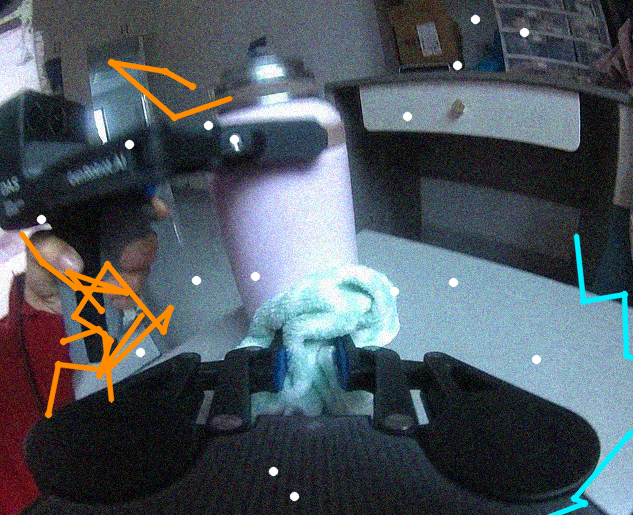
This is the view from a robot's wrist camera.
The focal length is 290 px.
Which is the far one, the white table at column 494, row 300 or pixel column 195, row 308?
pixel column 195, row 308
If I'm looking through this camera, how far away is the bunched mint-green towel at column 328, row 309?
about 4.5in
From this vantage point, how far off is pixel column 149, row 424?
about 1.9in
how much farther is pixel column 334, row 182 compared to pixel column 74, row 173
about 2.7in
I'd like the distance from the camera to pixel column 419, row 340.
about 8.5in
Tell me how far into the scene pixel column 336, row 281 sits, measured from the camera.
about 4.7in
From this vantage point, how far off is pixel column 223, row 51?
about 68.7in
